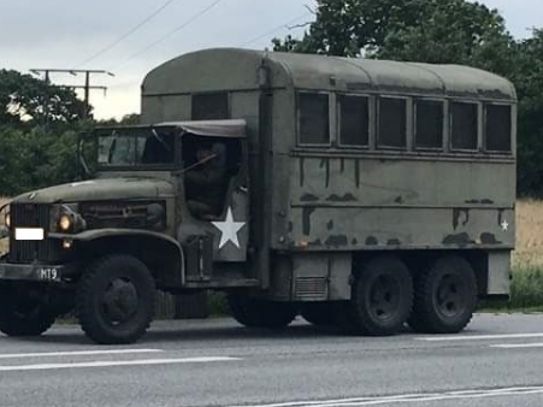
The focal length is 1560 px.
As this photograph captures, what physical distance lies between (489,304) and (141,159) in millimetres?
8845

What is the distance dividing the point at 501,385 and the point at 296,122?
571 centimetres

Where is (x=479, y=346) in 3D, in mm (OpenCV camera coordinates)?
(2374, 1626, 17837)

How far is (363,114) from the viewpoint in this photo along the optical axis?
752 inches

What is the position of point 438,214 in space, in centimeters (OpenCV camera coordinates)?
(214, 15, 2002)

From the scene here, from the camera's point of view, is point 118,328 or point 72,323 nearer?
point 118,328

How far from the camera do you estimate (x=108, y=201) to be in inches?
685

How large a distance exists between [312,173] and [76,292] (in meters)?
3.45

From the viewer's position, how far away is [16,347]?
16.2m

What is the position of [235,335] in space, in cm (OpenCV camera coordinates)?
(-44, 160, 1896)

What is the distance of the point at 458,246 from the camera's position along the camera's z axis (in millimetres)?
20213

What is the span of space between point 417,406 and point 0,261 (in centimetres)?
710

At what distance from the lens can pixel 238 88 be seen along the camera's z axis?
1886 centimetres

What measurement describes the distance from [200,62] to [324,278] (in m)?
3.16

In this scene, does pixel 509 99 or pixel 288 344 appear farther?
pixel 509 99

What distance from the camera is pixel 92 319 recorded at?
1653 cm

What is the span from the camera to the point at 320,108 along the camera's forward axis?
735 inches

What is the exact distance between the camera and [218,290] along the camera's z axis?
18.8 meters

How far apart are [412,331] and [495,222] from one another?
1.84 m

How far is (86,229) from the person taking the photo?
17.0m
